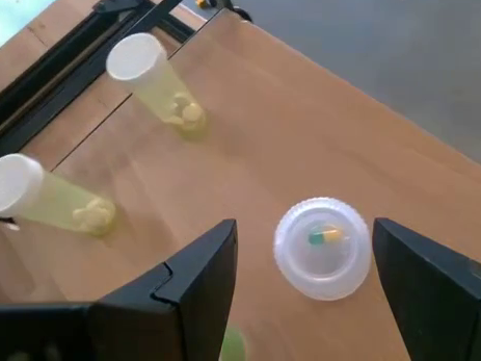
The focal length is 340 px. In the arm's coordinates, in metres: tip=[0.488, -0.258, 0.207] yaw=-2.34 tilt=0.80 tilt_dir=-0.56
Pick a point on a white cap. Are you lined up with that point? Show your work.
White cap: pixel (9, 182)
Spot straight below the gripper: (327, 262)
Offset right in the image ≈ -0.125 m
Offset up in the image ≈ 0.026 m
Image right, in the arm's axes = (cos(yaw), sin(yaw)) = (cos(-2.34), sin(-2.34)) = (-0.696, -0.718)
Image up, in the arm's axes = (-sin(yaw), cos(yaw)) = (0.718, -0.696)
Move = offset right · image right + offset up · image up = -0.125 · (-0.696, -0.718) + 0.026 · (0.718, -0.696) = (0.106, 0.072) m
Target = tip + move = (0.488, -0.258) + (0.106, 0.072) = (0.594, -0.186) m
Length of the move = √(0.106² + 0.072²) = 0.128 m
Lined up (within 0.02 m)? 0.128 ≥ 0.02, so no
